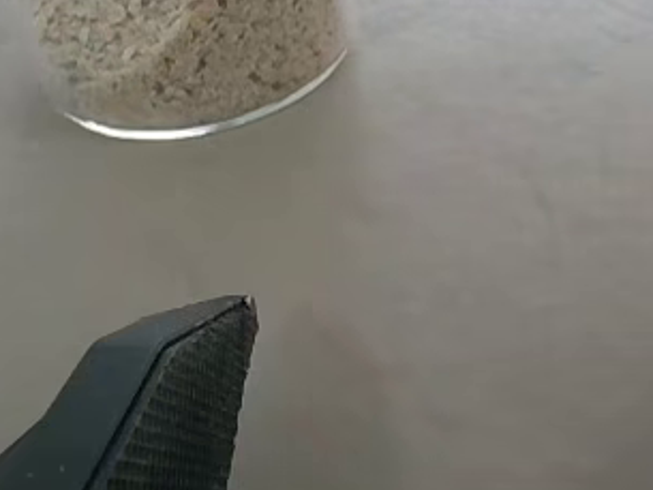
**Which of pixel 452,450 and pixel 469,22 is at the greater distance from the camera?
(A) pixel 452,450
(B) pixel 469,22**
(B) pixel 469,22

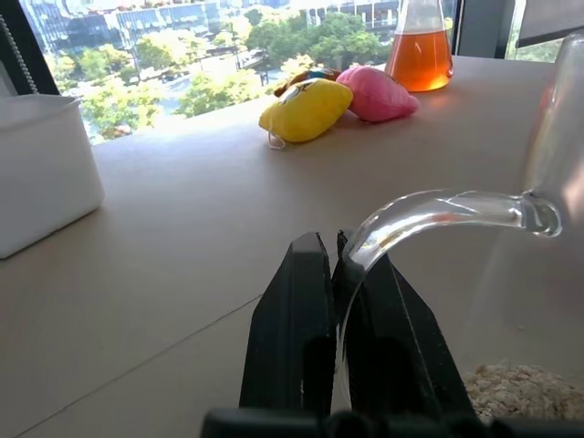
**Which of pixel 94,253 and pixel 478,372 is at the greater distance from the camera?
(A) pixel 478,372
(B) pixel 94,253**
(B) pixel 94,253

